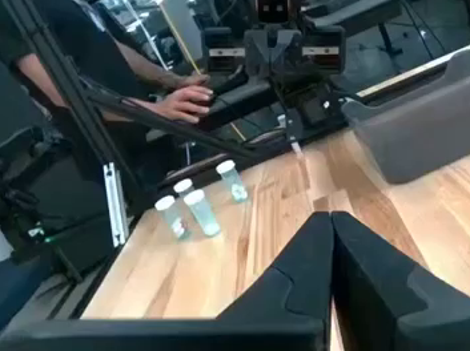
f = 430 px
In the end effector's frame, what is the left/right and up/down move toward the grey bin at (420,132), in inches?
Move the gripper 4.9 inches to the right and 3.4 inches down.
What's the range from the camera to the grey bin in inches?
The depth is 18.4 inches.
